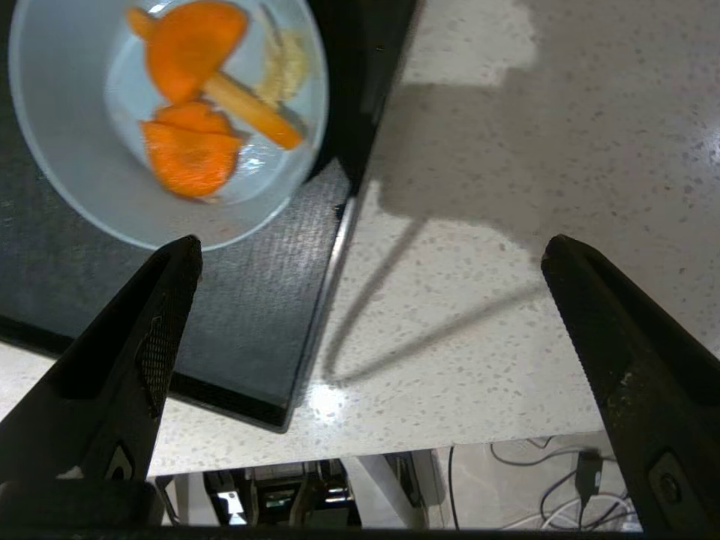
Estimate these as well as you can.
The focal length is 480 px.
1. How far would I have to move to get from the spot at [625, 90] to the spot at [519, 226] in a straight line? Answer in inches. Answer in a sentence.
The distance separating the spot at [625, 90] and the spot at [519, 226] is roughly 2.9 inches.
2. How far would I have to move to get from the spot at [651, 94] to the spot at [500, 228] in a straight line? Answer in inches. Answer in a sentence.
The distance separating the spot at [651, 94] and the spot at [500, 228] is roughly 3.4 inches.
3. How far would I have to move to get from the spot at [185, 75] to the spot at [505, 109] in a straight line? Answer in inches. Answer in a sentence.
The distance separating the spot at [185, 75] and the spot at [505, 109] is roughly 5.7 inches.
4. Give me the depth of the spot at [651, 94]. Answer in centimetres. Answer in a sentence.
The range from the camera to the spot at [651, 94] is 22.0 centimetres.
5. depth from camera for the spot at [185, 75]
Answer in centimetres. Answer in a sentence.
The distance between the lens and the spot at [185, 75] is 20.7 centimetres.
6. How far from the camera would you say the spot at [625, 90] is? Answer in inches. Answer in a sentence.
The camera is separated from the spot at [625, 90] by 8.6 inches.
